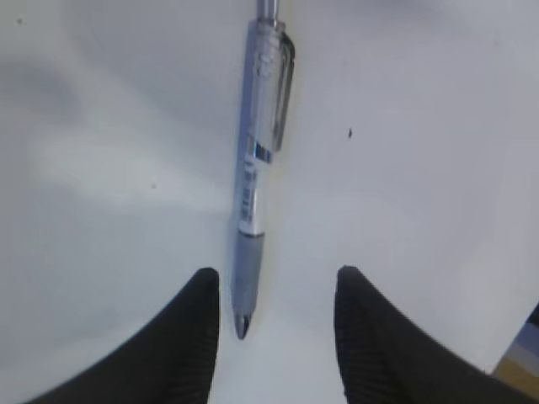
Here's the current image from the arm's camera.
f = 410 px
In the end effector's frame, what displacement reaches the pen seen at (254, 177)?
Left: 9 millimeters; up: 17 millimeters; forward: 58 millimeters
